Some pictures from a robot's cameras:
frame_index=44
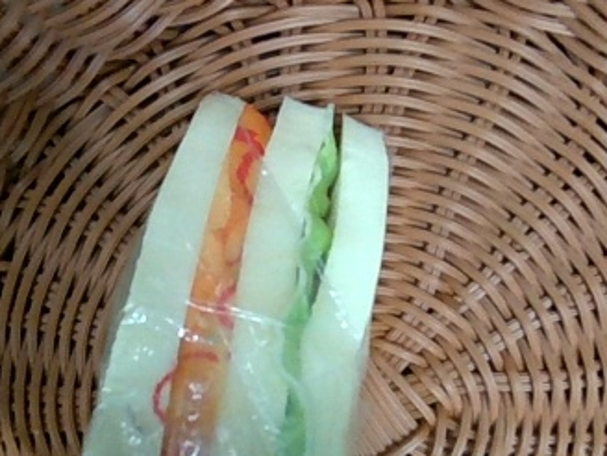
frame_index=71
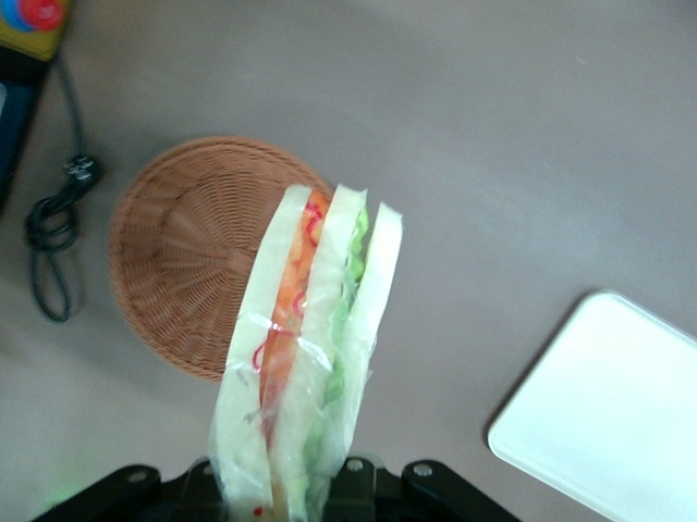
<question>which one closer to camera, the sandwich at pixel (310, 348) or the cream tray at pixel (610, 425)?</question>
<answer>The sandwich.</answer>
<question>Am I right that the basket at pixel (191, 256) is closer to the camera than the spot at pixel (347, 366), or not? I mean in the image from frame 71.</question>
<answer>No.</answer>
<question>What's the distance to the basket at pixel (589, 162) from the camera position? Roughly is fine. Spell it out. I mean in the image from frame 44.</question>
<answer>One hundred ninety-one millimetres.</answer>
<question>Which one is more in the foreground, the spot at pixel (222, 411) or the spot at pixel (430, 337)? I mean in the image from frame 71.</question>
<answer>The spot at pixel (222, 411).</answer>
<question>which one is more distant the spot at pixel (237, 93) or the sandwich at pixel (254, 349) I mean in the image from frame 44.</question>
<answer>The spot at pixel (237, 93).</answer>
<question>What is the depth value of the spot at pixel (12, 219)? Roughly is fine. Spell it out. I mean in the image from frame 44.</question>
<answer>One hundred ninety-three millimetres.</answer>
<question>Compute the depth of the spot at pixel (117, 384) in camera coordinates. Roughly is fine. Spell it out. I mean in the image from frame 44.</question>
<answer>One hundred twenty-one millimetres.</answer>
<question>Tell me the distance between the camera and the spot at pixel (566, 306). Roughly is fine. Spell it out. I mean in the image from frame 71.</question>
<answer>Five hundred thirty-two millimetres.</answer>
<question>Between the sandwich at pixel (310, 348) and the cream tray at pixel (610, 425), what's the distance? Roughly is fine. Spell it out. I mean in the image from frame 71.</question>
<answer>Five hundred ninety-six millimetres.</answer>
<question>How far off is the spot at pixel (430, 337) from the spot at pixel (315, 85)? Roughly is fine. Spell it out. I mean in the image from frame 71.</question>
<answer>Three hundred forty-three millimetres.</answer>
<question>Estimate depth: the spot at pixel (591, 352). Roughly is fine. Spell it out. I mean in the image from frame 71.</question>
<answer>Five hundred forty millimetres.</answer>
